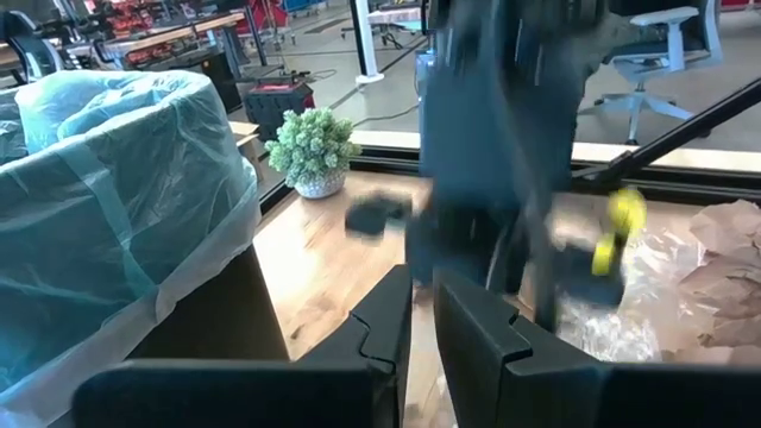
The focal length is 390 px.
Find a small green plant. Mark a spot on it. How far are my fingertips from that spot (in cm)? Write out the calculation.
Where the fingertips would meet: at (418, 284), depth ≈ 11.0 cm
Small green plant: at (313, 149), depth ≈ 59.0 cm
Ahead = object depth - fingertip depth = 59.0 - 11.0 = 48.0 cm
Right of the fingertips ≈ -11.7 cm
Down from the fingertips ≈ -12.3 cm
Distance = √(ahead² + right² + down²) = √(48.0² + (-11.7)² + (-12.3)²) = 50.9 cm
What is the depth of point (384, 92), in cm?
345.2
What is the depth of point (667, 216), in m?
0.51
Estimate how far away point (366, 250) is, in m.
0.54
